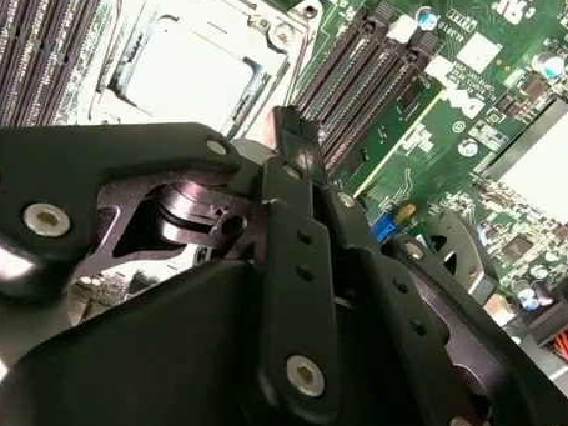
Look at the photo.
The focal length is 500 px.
what depth is the point at (483,191) at
In cm, please. Number only.
23.9

What depth would a depth sensor at the camera report for the point at (131,272)? In cm, please. Number only.
26.2

What's the range from the camera to the point at (440,125)? In cm, please. Number only.
22.1

Looking from the camera, how much further away is the point at (476,54) than the point at (224,295)? In cm, please. Number only.
11.9

